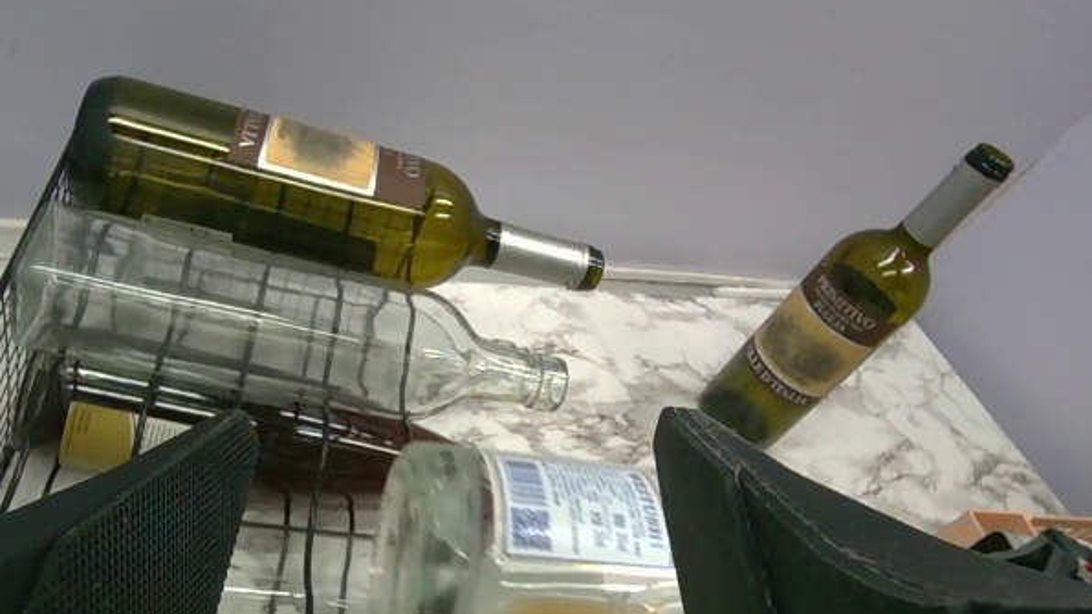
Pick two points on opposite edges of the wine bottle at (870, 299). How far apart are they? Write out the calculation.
Physical size ≈ 7.1 cm
Edges: (826, 254), (898, 327)
Size in the image = √((898 − 826)² + (327 − 254)²) = 103 px
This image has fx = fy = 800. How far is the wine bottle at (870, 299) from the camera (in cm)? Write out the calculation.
Distance from the camera = focal length × physical size / size in the image = 800 × 7.1 / 103 = 55.1 cm
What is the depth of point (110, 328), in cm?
35.1
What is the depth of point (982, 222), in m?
0.931
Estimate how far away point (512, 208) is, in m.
0.676
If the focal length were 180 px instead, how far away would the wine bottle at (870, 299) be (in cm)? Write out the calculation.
Distance from the camera = focal length × physical size / size in the image = 180 × 7.1 / 103 = 12.4 cm
